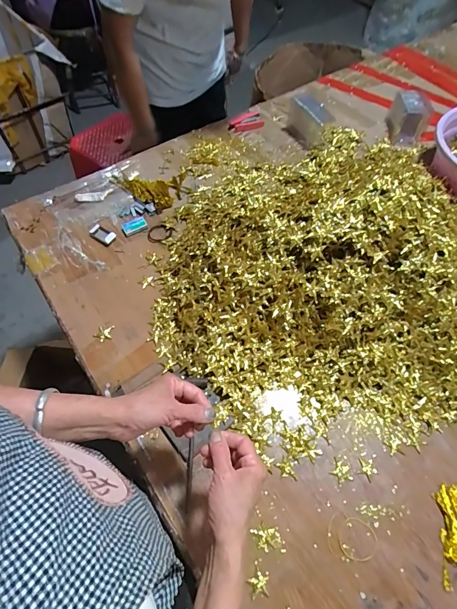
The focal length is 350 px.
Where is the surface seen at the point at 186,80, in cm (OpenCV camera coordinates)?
(-11.9, -62.9, 97.5)

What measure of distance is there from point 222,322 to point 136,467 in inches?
10.70

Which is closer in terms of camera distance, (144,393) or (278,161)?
(144,393)

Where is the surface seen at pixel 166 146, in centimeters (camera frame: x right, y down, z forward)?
(-16.7, -42.4, 93.7)

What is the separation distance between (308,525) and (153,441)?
0.269m

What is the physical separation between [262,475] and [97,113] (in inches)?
105.99

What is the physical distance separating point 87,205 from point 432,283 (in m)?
0.759

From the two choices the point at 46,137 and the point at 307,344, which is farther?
the point at 46,137

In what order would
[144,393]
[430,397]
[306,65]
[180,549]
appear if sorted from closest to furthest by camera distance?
[144,393] < [180,549] < [430,397] < [306,65]

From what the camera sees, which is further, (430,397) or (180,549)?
(430,397)

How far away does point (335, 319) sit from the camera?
60.7 centimetres

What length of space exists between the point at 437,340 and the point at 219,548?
19.55 inches

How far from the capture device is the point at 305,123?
35.68 inches

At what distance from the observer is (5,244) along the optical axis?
1.639 meters

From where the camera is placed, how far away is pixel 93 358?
2.131ft

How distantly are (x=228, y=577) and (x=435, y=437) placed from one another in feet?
1.409

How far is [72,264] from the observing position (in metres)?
0.749

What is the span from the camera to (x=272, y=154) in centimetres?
94.2

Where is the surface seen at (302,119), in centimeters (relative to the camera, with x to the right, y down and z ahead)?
(19.5, -48.6, 91.3)

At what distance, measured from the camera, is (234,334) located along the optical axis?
614 millimetres

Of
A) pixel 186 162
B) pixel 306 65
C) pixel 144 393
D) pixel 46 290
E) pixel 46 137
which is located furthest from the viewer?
pixel 46 137

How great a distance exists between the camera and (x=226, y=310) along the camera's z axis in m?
0.614

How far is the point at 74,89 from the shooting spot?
2244mm
